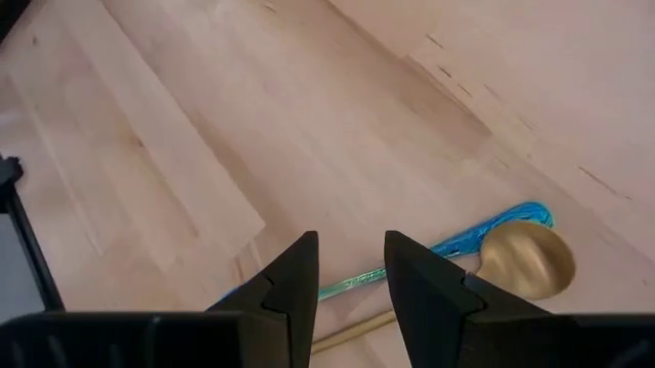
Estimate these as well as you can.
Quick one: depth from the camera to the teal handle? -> around 17.9 centimeters
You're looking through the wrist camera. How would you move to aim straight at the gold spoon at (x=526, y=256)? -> 9.2 centimeters to the right / 3.7 centimeters down
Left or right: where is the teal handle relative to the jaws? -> right
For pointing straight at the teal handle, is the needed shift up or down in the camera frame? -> down
